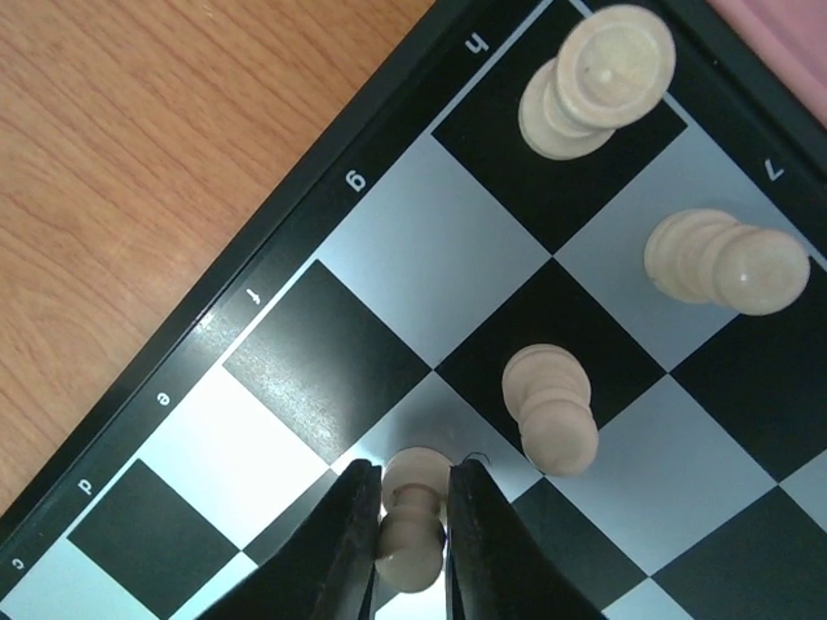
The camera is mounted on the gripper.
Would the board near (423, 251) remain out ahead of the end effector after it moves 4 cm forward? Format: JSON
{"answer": false}
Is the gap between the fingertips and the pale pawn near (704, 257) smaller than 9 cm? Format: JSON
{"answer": true}
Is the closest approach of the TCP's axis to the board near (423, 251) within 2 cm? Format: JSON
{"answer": false}
